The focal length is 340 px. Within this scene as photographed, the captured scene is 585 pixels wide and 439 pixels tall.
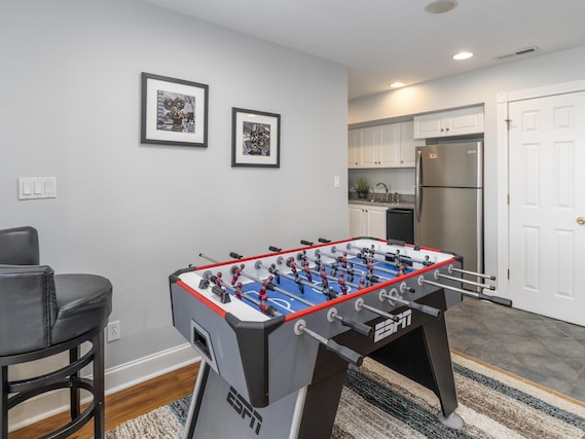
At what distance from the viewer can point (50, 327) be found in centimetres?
131

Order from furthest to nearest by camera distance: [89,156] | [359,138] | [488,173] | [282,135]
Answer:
[359,138] > [488,173] > [282,135] > [89,156]

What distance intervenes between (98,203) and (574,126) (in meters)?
3.80

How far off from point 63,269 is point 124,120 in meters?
0.95

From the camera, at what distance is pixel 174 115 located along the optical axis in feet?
7.63

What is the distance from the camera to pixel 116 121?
2.12 meters

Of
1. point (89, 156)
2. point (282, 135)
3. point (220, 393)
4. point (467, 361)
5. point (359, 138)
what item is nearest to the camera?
point (220, 393)

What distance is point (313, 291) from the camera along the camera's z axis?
5.24ft

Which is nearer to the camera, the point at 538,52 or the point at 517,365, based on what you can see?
the point at 517,365

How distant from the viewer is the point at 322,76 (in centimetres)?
324

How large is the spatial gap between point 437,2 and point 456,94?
1.74 metres

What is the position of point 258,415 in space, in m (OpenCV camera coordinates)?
(-0.13, 0.74, 1.31)

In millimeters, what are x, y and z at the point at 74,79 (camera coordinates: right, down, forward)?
(-1232, -791, 1973)

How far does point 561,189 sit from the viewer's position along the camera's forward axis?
3061mm

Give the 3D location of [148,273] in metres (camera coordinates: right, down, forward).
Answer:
(-0.95, 0.36, 2.29)

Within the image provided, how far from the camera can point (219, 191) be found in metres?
2.59

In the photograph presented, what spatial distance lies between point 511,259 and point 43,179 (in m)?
3.92

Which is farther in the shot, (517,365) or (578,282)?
(578,282)

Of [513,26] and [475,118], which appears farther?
[475,118]

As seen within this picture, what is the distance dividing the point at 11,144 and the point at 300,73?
85.8 inches

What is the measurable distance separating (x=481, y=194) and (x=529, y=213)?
48 centimetres

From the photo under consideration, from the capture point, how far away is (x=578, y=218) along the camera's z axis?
117 inches

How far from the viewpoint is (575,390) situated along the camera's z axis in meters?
2.07
